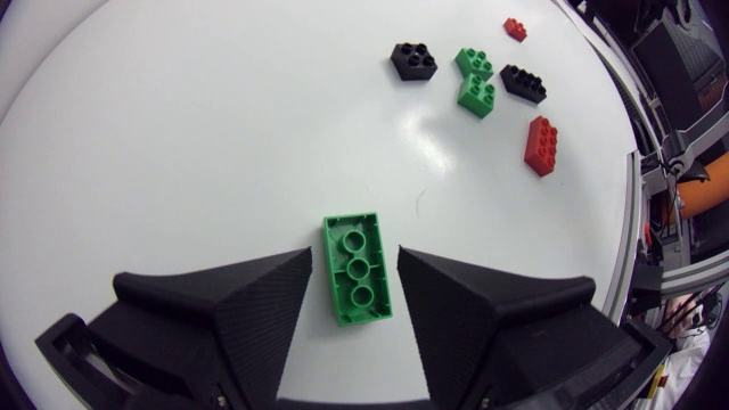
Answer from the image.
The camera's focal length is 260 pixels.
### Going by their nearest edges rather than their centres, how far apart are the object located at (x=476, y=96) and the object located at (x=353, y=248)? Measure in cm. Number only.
14.3

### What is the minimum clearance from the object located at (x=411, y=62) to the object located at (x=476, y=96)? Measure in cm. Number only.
3.0

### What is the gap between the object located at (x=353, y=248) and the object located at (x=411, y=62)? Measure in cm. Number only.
13.0

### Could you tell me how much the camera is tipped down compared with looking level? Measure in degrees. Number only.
71

